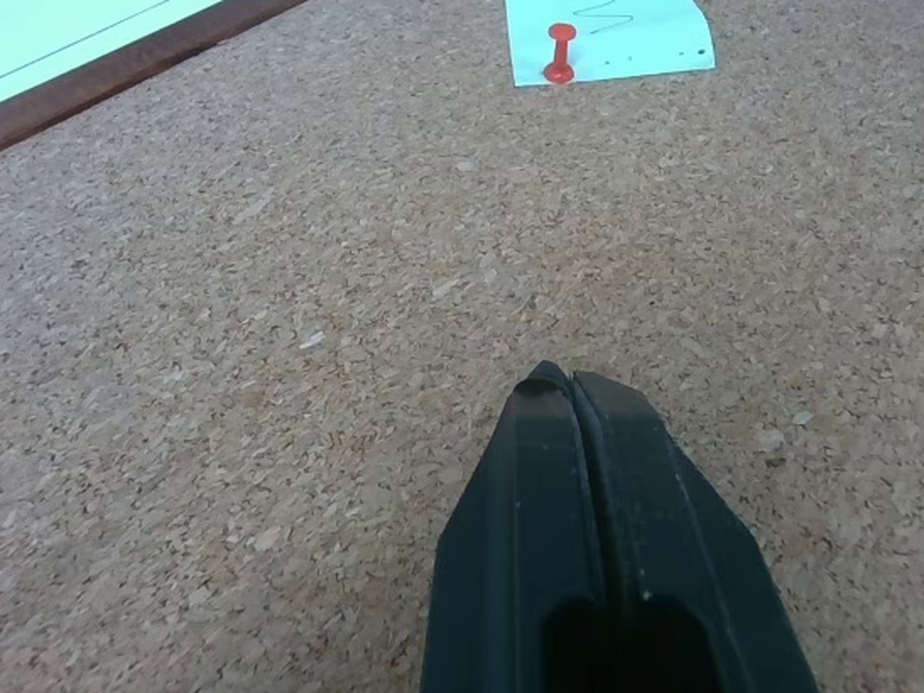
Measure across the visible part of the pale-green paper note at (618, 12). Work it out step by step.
True size: about 5.4 cm
Edges: (505, 26), (696, 4)
Size in pixels = sqrt((696 - 505)^2 + (26 - 4)^2) = 192 px
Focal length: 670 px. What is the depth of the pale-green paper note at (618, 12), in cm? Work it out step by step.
Distance = focal length * true size / size in pixels = 670 * 5.4 / 192 = 18.8 cm
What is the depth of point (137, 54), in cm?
18.1
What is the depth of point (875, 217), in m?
0.128
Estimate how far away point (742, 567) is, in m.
0.066
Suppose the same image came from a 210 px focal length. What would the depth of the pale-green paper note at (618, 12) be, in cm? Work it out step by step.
Distance = focal length * true size / size in pixels = 210 * 5.4 / 192 = 5.9 cm
